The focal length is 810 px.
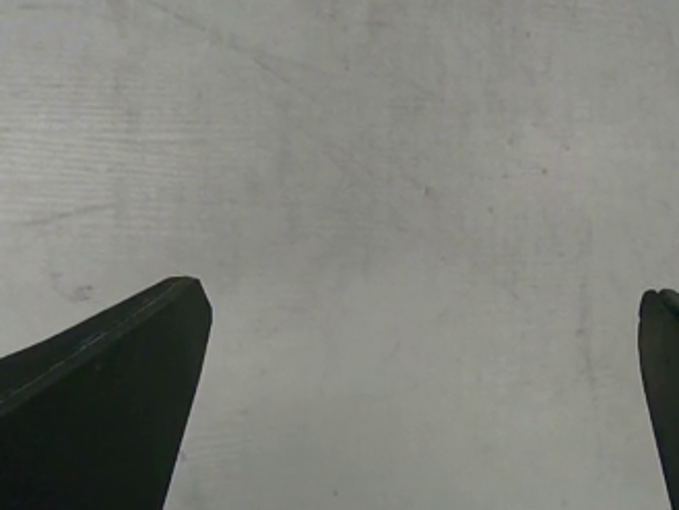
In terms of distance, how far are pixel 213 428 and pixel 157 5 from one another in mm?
188

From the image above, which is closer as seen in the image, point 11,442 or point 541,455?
point 11,442

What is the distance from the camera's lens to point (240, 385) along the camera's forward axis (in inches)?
14.69

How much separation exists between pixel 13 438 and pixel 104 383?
0.02 m

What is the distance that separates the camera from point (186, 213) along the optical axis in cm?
36.8

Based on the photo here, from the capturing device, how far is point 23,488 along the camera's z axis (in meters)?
0.10

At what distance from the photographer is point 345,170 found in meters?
0.39

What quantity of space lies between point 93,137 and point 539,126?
22.1 cm

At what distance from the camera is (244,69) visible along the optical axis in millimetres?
377

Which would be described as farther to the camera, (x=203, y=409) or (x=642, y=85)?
(x=642, y=85)

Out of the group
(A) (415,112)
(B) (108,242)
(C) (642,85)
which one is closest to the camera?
(B) (108,242)

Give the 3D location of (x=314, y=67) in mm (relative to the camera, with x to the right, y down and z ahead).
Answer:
(-11, -89, 387)

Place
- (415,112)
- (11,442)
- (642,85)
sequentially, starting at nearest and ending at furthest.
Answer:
(11,442)
(415,112)
(642,85)

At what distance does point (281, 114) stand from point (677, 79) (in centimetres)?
24.0

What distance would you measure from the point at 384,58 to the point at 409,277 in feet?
0.36

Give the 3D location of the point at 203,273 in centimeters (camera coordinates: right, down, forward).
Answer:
(-5.9, 0.8, 37.0)

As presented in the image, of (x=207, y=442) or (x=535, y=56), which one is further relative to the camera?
(x=535, y=56)

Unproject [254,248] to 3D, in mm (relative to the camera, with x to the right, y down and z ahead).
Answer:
(-37, -3, 376)

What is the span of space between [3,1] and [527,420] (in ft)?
1.02

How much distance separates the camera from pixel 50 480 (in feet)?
0.33

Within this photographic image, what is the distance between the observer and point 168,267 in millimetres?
365

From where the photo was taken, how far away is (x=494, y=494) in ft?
1.34

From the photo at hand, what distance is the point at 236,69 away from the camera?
0.38 metres
